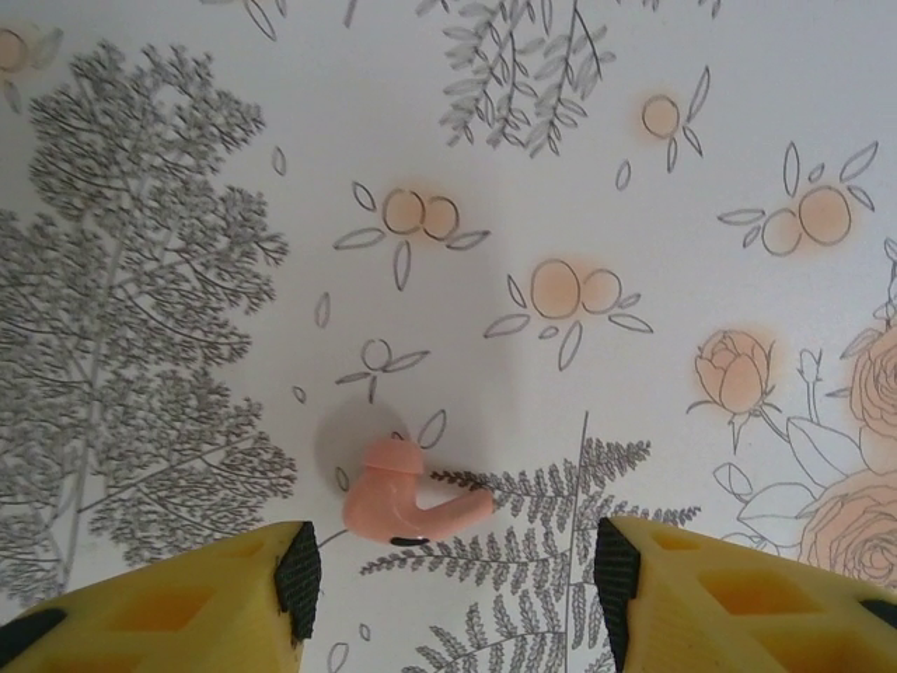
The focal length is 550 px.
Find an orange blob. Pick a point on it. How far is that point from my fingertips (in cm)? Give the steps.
Where the fingertips would meet: pixel (459, 544), depth: about 9.3 cm
Orange blob: pixel (823, 209), depth: about 11.8 cm
Forward = object depth - fingertip depth = 11.8 - 9.3 = 2.5 cm
Right of the fingertips: about 8.0 cm
Down from the fingertips: about -6.3 cm
Total distance = sqrt(forward^2 + right^2 + down^2) = sqrt(2.5^2 + 8.0^2 + (-6.3)^2) = 10.5 cm
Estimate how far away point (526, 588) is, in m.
0.127
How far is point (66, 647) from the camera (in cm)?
5.6
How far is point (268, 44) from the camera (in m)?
0.115
